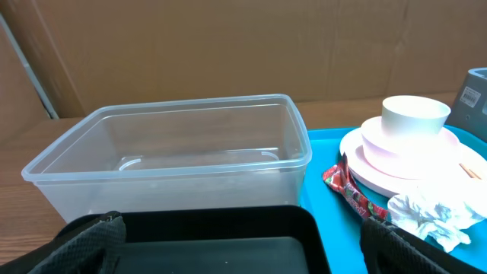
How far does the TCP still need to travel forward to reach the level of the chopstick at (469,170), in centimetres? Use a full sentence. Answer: In the pointing direction, the distance still to close between the jaws and the chopstick at (469,170) is 18.4 cm.
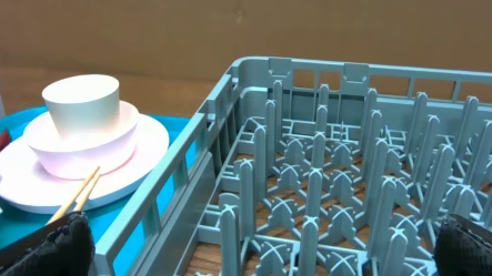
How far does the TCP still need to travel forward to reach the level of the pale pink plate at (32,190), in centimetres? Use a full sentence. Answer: In the pointing direction, the distance still to close between the jaws and the pale pink plate at (32,190) is 21.1 cm.
